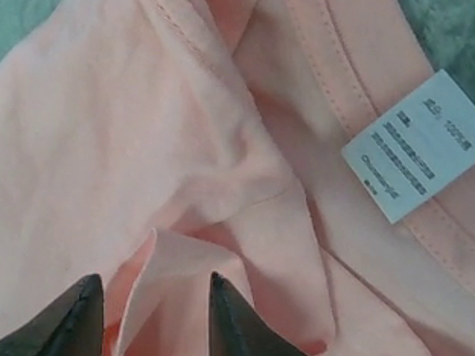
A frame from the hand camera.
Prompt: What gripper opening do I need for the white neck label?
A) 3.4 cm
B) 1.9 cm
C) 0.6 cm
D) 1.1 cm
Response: A

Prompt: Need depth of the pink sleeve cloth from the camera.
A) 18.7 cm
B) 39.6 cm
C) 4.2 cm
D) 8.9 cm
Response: A

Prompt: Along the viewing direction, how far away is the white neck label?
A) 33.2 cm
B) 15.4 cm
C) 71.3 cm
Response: B

